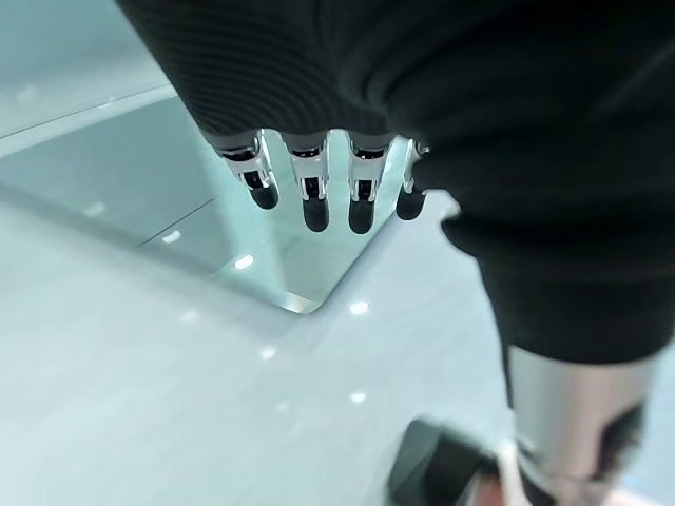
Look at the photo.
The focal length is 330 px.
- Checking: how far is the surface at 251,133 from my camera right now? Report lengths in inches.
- 4.0 inches
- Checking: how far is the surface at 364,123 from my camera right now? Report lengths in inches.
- 3.3 inches
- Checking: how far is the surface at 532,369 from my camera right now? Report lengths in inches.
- 3.5 inches
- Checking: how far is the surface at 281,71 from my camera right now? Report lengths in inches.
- 2.7 inches
